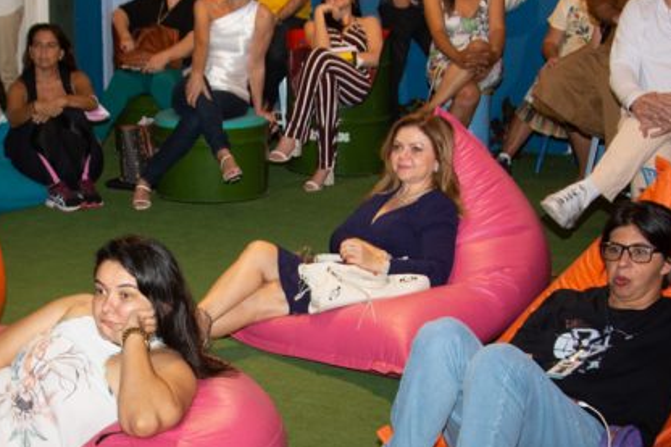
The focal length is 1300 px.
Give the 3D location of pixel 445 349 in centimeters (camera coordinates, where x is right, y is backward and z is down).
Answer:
(26, -313, 30)

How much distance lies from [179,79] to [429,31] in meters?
1.50

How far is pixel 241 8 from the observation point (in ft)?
24.3

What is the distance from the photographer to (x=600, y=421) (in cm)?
323

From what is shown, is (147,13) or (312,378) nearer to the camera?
(312,378)

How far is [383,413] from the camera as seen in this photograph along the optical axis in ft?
13.8

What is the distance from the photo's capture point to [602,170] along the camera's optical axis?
503 centimetres

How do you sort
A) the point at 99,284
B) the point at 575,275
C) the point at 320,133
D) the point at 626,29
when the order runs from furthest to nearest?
the point at 320,133 > the point at 626,29 > the point at 575,275 > the point at 99,284

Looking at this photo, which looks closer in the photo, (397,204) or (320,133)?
(397,204)

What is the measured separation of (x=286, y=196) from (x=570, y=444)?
13.7ft

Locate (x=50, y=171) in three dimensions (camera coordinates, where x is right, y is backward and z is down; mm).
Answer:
(-1511, -6815, -276)

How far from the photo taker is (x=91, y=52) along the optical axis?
9.89m

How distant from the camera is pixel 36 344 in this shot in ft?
9.95

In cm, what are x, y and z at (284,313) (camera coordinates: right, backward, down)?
(-18, -465, 32)

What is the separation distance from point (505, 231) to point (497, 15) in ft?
10.2

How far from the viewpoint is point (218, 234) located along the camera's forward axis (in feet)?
20.8

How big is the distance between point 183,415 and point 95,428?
20cm

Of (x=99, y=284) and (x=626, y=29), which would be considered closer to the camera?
(x=99, y=284)

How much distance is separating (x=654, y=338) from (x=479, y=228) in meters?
1.48

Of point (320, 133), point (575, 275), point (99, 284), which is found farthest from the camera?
point (320, 133)

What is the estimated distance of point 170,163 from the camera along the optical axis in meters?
6.97

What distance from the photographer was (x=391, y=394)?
172 inches

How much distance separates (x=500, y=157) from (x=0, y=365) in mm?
4999
